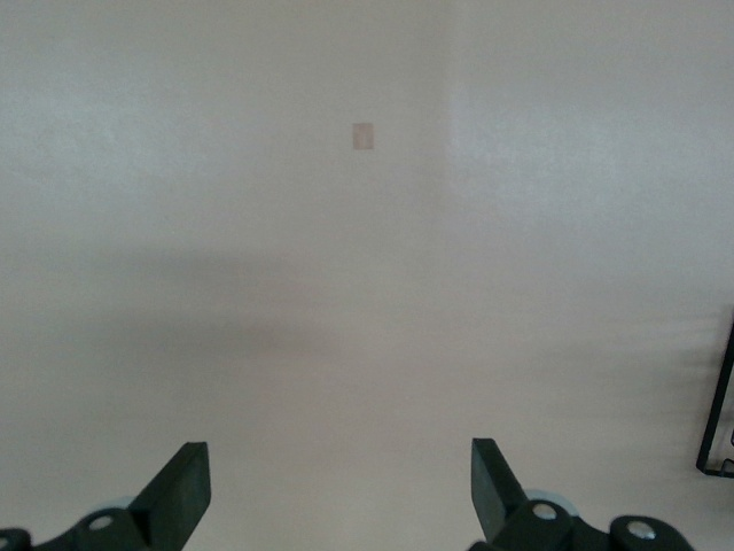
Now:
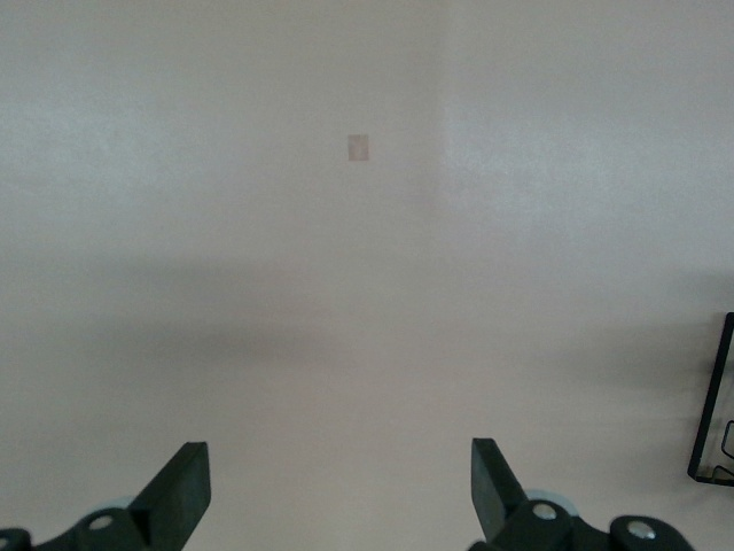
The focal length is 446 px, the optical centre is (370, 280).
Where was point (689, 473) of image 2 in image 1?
[698, 466]
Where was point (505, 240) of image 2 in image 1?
[511, 230]
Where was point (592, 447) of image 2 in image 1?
[598, 439]
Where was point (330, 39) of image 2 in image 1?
[335, 26]
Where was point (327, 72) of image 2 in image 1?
[331, 60]
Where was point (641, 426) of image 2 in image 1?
[648, 419]
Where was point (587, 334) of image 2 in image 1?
[594, 325]
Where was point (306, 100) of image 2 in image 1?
[311, 88]
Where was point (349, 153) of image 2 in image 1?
[353, 141]
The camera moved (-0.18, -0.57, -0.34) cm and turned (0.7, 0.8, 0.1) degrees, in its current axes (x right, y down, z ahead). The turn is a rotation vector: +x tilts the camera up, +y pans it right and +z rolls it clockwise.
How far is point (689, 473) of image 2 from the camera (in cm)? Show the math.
Match in image 1: (698, 466)
Lens distortion: small
Corrected for the turn = (698, 466) rotated by (-0.7, -0.8, -0.1) degrees = (690, 470)
Parallax in y = 470 − 473 = -3 px, too small to triangulate
Estimated depth ≈ 58.1 cm
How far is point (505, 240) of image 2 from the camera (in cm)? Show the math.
Match in image 1: (511, 230)
Lens distortion: small
Corrected for the turn = (511, 230) rotated by (-0.7, -0.8, -0.1) degrees = (504, 235)
Parallax in y = 235 − 240 = -5 px, too small to triangulate
Estimated depth ≈ 53.5 cm
